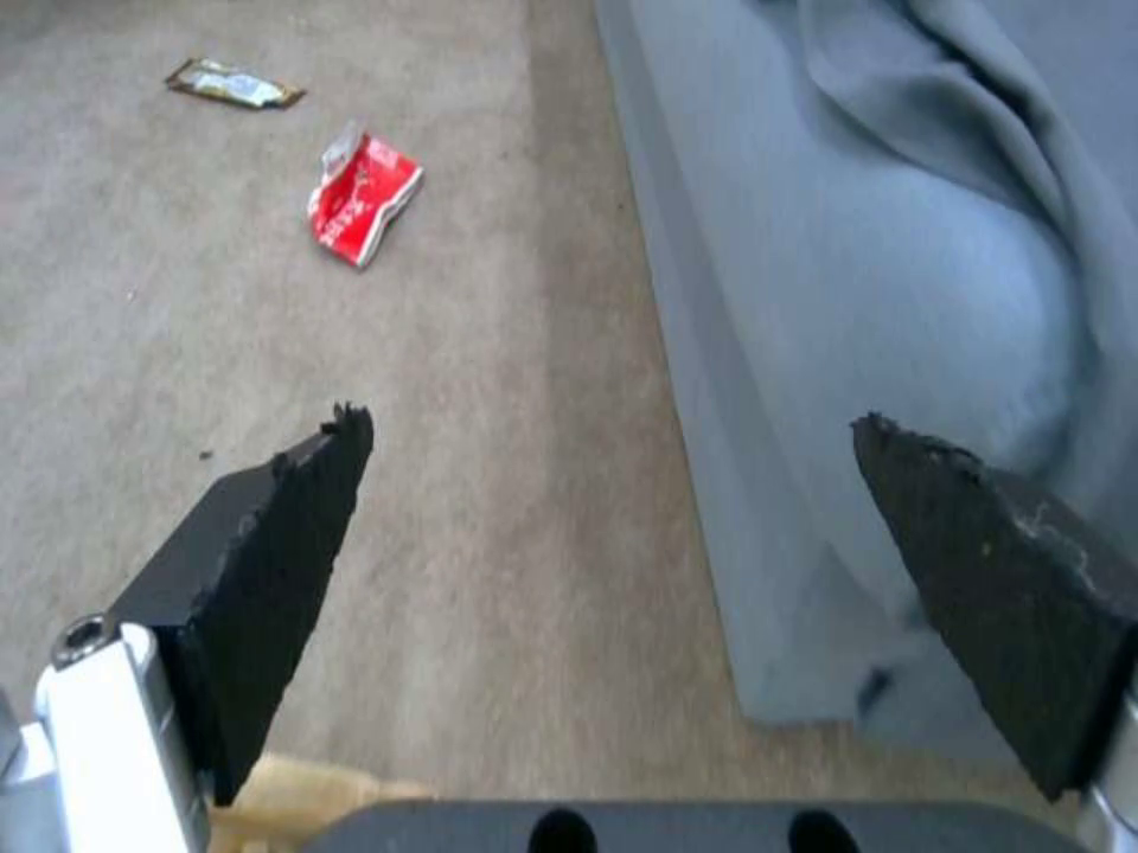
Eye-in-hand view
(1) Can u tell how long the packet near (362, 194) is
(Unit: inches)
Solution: roughly 6.0 inches
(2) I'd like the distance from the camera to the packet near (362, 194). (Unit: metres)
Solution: roughly 0.694 metres
